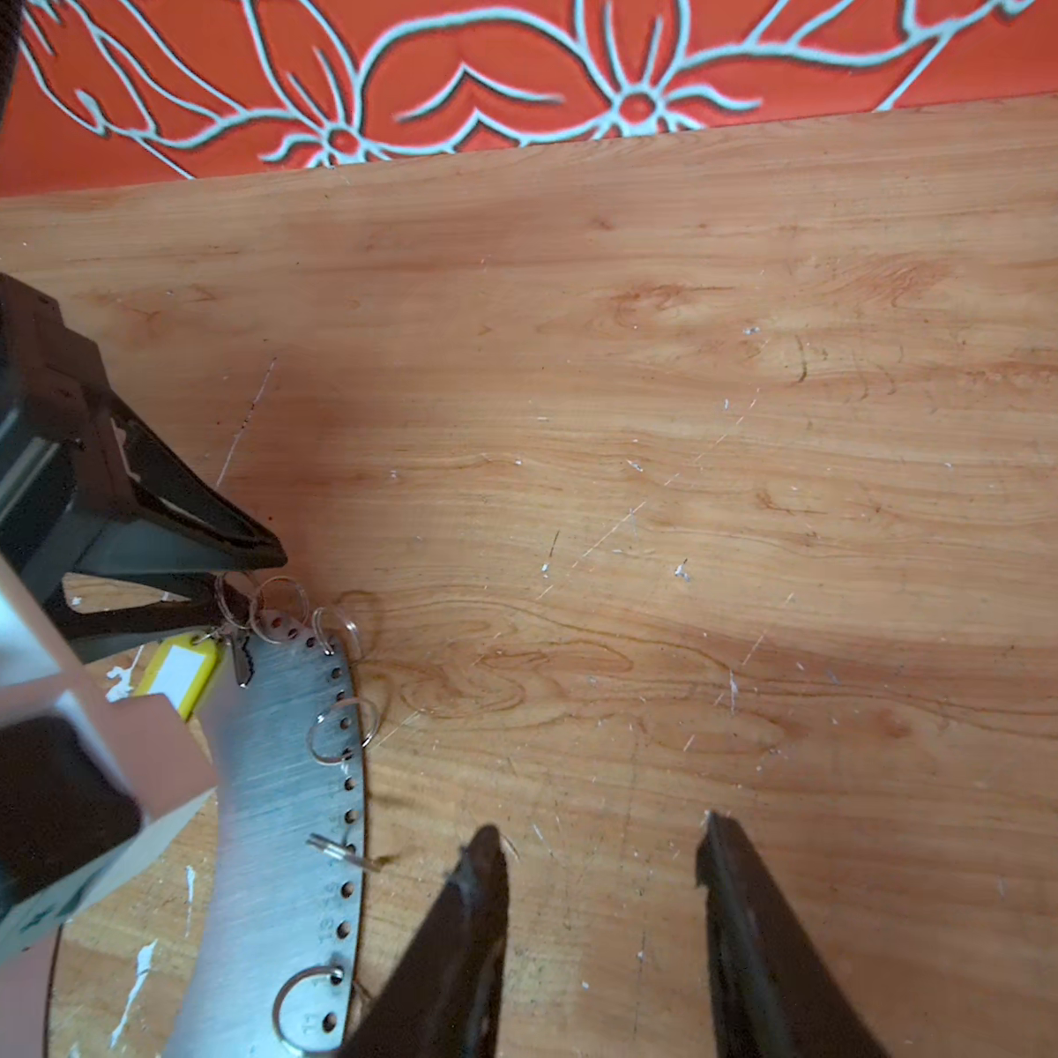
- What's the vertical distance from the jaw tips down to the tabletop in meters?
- approximately 0.087 m
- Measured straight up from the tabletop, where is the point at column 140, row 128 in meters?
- approximately 0.025 m
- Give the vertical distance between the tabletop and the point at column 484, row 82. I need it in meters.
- approximately 0.025 m
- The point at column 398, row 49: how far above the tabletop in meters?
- approximately 0.049 m
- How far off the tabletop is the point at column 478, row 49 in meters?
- approximately 0.043 m
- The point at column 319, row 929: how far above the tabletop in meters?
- approximately 0.000 m
